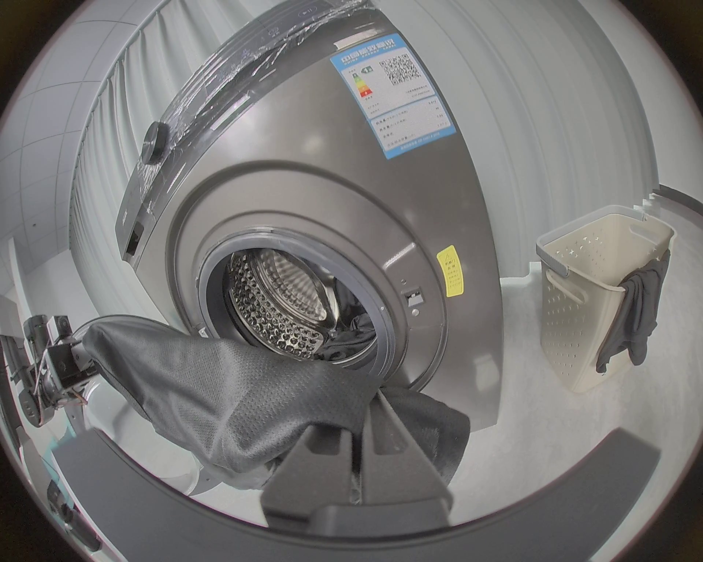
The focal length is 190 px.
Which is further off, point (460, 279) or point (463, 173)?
Point (460, 279) is the more distant one.
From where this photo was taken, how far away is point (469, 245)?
Estimated at 16.3 centimetres.
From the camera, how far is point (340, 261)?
Roughly 19.5 centimetres from the viewpoint.
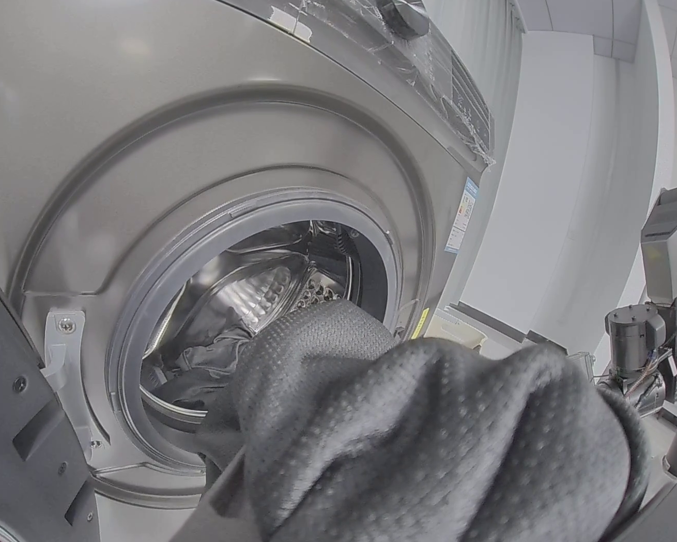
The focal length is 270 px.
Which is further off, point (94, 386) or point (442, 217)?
Point (442, 217) is the more distant one.
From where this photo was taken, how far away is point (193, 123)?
Estimated at 12.0 centimetres.
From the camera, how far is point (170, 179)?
Roughly 12.5 centimetres from the viewpoint.
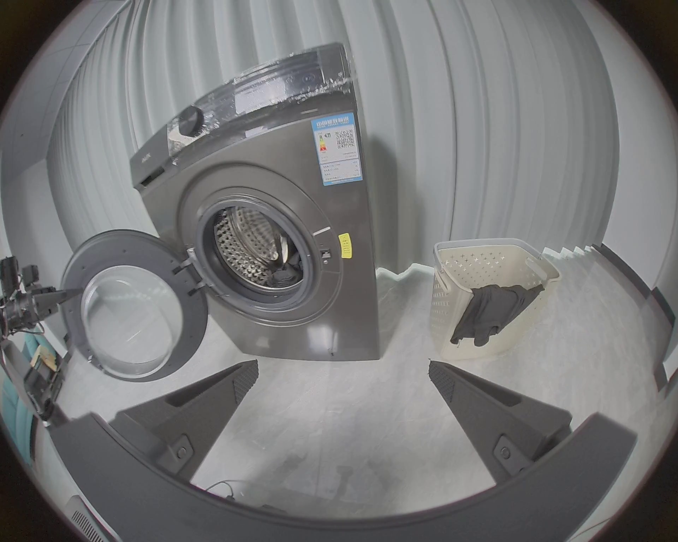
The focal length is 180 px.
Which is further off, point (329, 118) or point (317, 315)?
Point (317, 315) is the more distant one.
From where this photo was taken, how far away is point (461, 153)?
Estimated at 65.4 centimetres.
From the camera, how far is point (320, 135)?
Roughly 24.7 centimetres from the viewpoint.
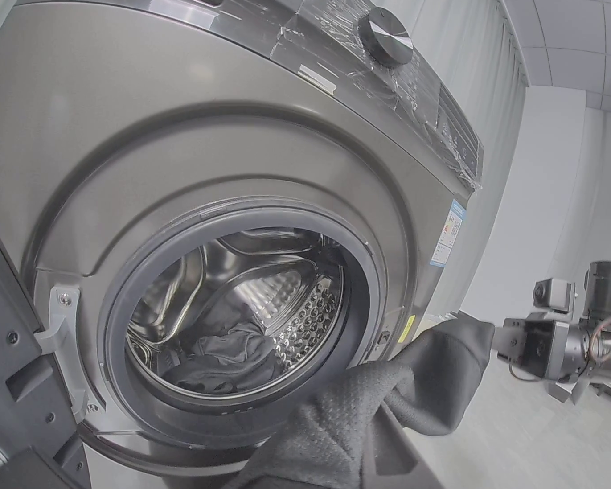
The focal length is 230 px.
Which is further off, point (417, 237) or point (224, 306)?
Point (224, 306) is the more distant one.
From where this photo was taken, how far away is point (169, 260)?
Estimated at 15.6 centimetres.
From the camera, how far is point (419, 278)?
Roughly 32.1 centimetres from the viewpoint.
